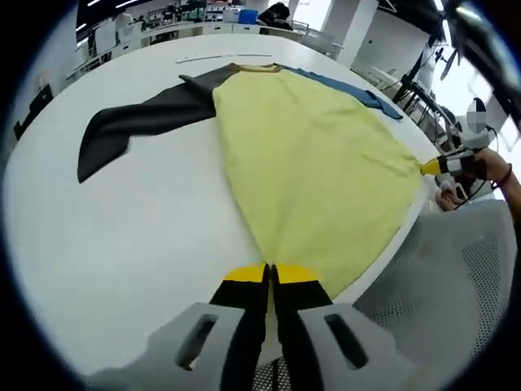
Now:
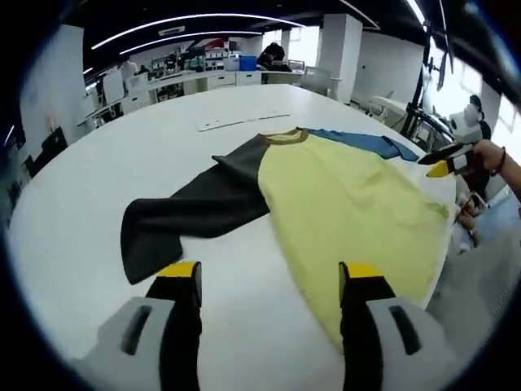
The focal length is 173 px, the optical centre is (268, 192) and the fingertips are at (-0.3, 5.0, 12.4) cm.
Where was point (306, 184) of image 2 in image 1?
[263, 100]
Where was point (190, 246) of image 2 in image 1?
[135, 142]
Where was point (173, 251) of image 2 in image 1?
[121, 147]
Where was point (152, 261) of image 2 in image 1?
[101, 157]
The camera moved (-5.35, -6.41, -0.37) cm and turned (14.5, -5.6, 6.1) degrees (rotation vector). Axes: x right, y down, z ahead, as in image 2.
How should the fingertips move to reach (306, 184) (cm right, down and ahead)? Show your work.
In image 1: (263, 100)
Lens distortion: too large to triangulate
Estimated depth ~ 26.4 cm
Right of the camera = (x - centre x) * depth / focal length = (306 - 268) * 26.4 / 173 = 5.8 cm
Down from the camera = (y - centre y) * depth / focal length = (184 - 192) * 26.4 / 173 = -1.2 cm
From the fingertips = (right, down, depth) - fingertips = (5.8, -1.2, 26.4) - (-0.3, 5.0, 12.4) = (6.1, -6.2, 14.0) cm
Would the fingertips close on that exact spot? no
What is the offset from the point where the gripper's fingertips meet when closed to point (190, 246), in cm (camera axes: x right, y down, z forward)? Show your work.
In image 1: (135, 142)
Lens distortion: too large to triangulate
Estimated depth ~ 18.1 cm
Right of the camera ~ -9.2 cm
Down from the camera ~ 6.3 cm
From the fingertips = (right, down, depth) - fingertips = (-9.2, 6.3, 18.1) - (-0.3, 5.0, 12.4) = (-8.9, 1.3, 5.7) cm
Would the fingertips close on that exact spot? no
